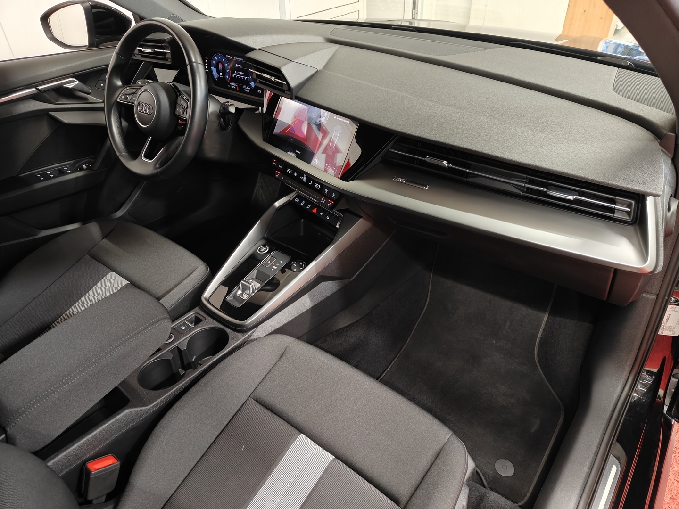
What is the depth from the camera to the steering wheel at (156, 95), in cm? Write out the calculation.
Opposite edges: (156, 18), (156, 177)
Real size across the view ≈ 38.5 cm
Size in the image = 177 − 18 = 159 px
Focal length ≈ 470 px
Distance from the camera = focal length × real size / size in the image = 470 × 38.5 / 159 = 113.8 cm
